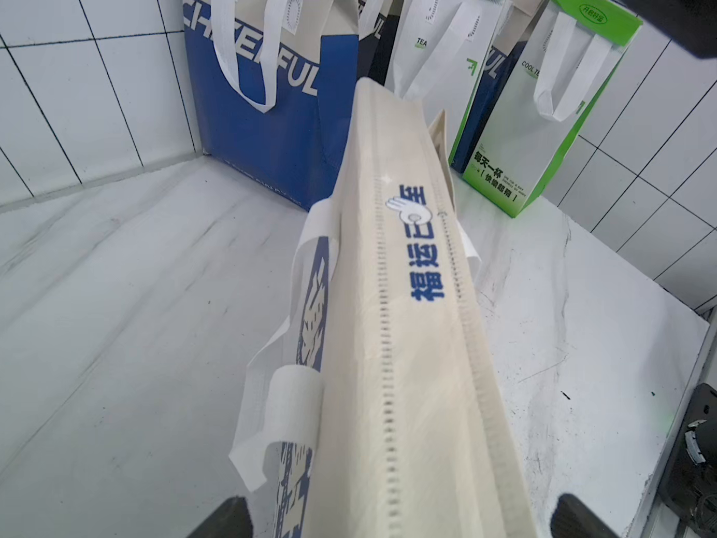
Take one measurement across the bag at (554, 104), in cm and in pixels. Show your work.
Actual size ≈ 12.1 cm
Edge pixels: (508, 78), (583, 121)
Apparent size = √((583 - 508)² + (121 - 78)²) = 86 px
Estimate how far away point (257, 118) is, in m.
0.429
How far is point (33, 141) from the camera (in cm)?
41.7
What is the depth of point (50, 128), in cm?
42.1
